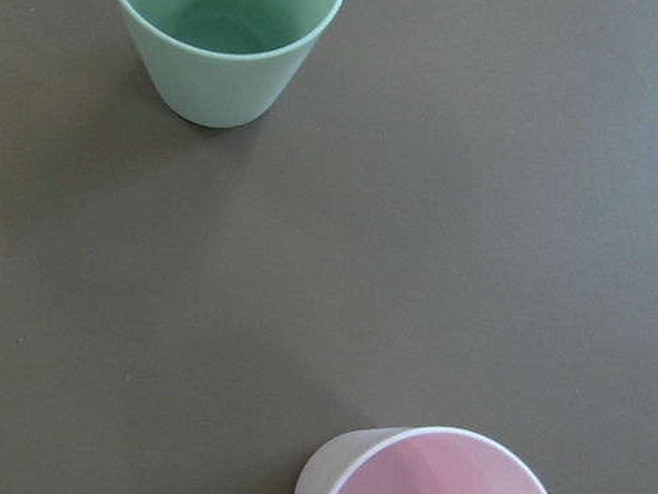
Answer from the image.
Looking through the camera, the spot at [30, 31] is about 25.0 cm away.
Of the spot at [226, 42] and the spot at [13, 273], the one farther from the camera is the spot at [226, 42].
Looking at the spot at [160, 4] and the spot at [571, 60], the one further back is the spot at [571, 60].
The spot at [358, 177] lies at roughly 27.2 cm from the camera.
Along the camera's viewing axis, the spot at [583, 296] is 28.6 cm out.
